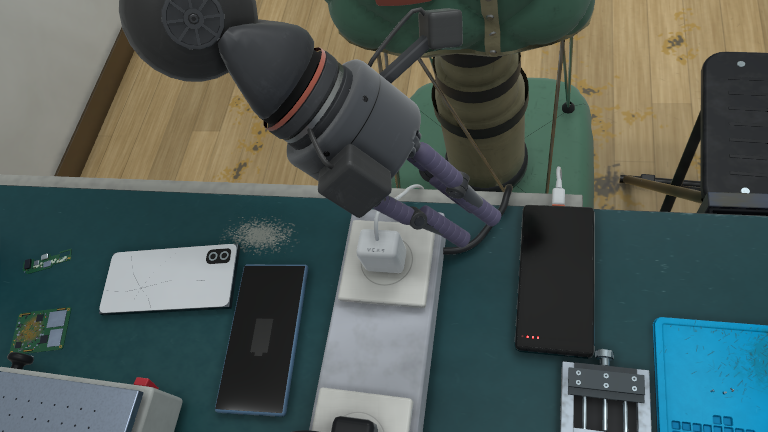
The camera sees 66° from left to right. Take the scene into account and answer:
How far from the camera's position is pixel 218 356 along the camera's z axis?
0.598m

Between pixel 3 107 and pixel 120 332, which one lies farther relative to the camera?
pixel 3 107

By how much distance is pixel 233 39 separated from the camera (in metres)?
0.326

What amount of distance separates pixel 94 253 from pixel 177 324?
152 mm

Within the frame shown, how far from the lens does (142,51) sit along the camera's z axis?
331 millimetres

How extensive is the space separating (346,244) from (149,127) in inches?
56.40

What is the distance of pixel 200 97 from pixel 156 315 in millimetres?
1326

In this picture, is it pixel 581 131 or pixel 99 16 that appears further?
pixel 99 16

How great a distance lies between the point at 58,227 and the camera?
718 millimetres

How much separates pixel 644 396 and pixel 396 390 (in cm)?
20.5

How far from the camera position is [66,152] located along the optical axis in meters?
1.730

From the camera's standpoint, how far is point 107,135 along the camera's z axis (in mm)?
1840

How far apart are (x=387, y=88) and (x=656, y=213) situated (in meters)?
0.331

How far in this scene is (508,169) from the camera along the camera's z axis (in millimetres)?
1185

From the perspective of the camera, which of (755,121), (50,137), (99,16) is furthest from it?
(99,16)

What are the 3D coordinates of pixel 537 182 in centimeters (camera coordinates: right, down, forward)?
(32.0, -7.0, 124.1)

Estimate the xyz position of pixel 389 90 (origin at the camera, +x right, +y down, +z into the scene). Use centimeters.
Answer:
(0.4, -8.1, 38.4)

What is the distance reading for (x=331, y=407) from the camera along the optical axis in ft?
1.681

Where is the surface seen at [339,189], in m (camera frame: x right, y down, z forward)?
(-0.027, -0.016, 0.362)

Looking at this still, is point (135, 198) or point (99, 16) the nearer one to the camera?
point (135, 198)

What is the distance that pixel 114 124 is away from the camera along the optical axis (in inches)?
73.04

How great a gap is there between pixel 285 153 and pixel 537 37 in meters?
1.064

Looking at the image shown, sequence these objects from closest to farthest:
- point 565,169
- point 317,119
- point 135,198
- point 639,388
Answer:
point 317,119 < point 639,388 < point 135,198 < point 565,169
